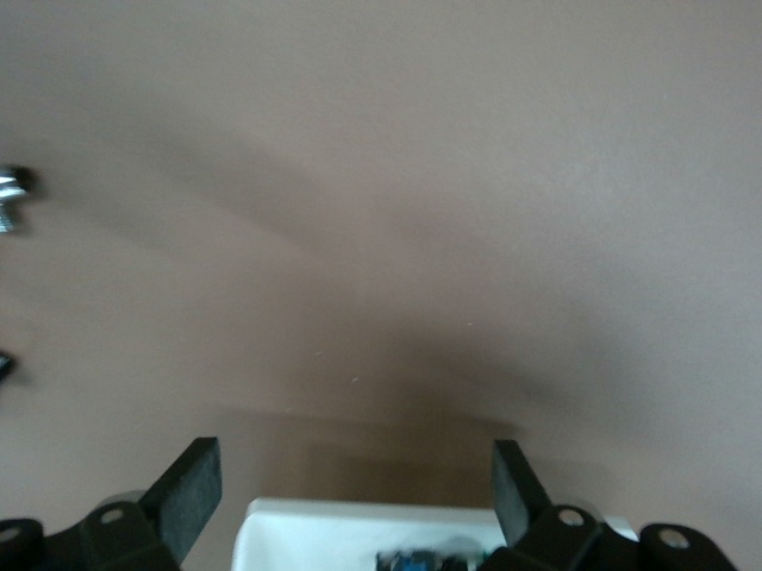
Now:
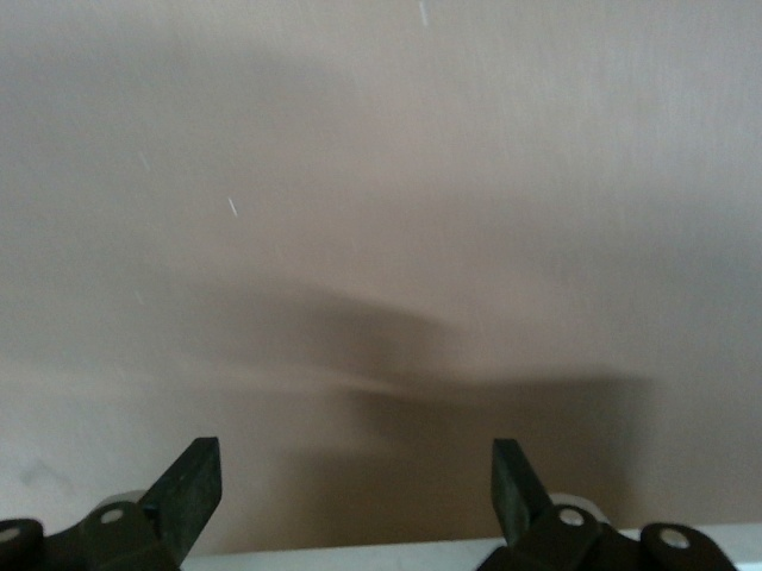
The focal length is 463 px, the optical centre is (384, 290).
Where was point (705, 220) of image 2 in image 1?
[567, 425]
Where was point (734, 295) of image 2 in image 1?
[575, 457]
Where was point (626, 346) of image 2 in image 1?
hidden
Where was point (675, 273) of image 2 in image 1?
[551, 444]
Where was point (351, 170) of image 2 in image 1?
[418, 380]
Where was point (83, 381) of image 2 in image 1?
[240, 447]
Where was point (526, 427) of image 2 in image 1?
[467, 501]
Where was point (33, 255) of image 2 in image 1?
[243, 386]
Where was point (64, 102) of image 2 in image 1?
[291, 329]
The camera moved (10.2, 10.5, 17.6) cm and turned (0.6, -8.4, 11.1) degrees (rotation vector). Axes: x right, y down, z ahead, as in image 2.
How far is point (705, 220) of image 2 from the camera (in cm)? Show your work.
Match in image 1: (567, 425)
Lens distortion: small
With the camera's turn undone = (567, 425) rotated by (-0.6, 8.4, -11.1) degrees = (677, 393)
Parallax in y = 393 - 220 = 173 px
Pixels from centre = 393 - 290 = 103 px
Depth = (focal length · move down - pixels from centre · move ahead) / parallax = (463 · 10.5 - 103 · 17.6) / 173 = (4861.5 - 1812.8) / 173 = 3048.7 / 173 = 17.6 cm
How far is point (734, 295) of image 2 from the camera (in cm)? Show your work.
Match in image 1: (575, 457)
Lens distortion: small
With the camera's turn undone = (575, 457) rotated by (-0.6, 8.4, -11.1) degrees = (693, 426)
Parallax in y = 426 - 295 = 131 px
Pixels from centre = 426 - 290 = 136 px
Depth = (focal length · move down - pixels from centre · move ahead) / parallax = (463 · 10.5 - 136 · 17.6) / 131 = (4861.5 - 2393.6) / 131 = 2467.9 / 131 = 18.8 cm
